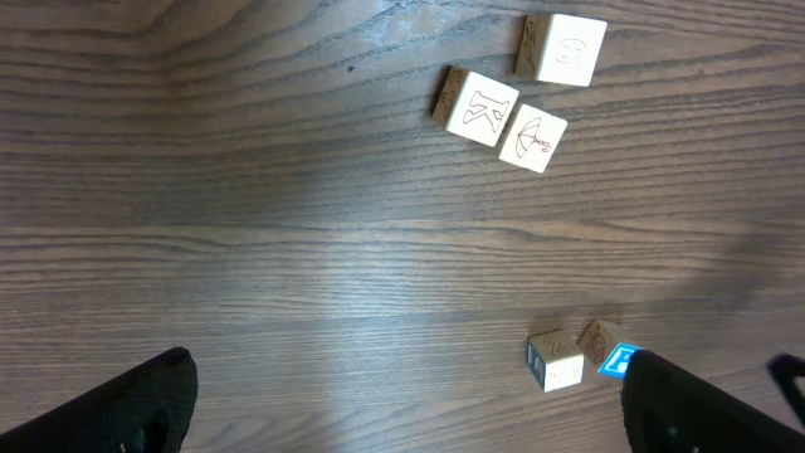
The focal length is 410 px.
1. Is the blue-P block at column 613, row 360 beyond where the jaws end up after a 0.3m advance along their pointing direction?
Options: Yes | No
No
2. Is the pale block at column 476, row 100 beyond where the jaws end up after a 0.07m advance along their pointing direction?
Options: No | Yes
Yes
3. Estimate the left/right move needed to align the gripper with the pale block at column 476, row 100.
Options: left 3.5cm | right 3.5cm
right 3.5cm
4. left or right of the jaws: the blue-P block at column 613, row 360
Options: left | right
right
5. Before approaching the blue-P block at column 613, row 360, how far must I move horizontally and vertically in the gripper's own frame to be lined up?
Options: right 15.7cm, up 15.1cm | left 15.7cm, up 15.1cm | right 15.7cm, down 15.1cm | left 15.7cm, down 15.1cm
right 15.7cm, down 15.1cm
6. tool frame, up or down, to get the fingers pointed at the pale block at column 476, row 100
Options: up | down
up
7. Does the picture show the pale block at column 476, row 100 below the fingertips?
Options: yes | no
no
